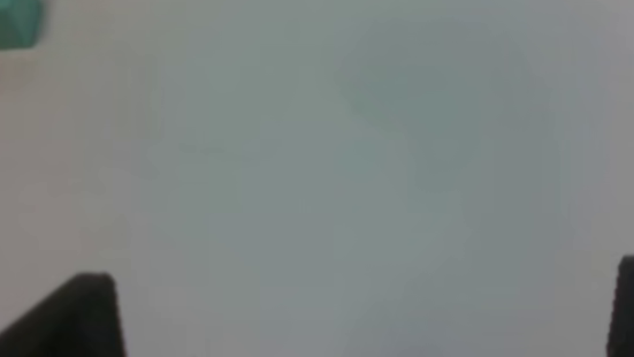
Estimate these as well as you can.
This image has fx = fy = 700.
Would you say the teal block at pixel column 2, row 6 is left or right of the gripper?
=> left
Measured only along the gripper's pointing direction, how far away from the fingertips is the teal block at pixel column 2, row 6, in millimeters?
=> 341 mm
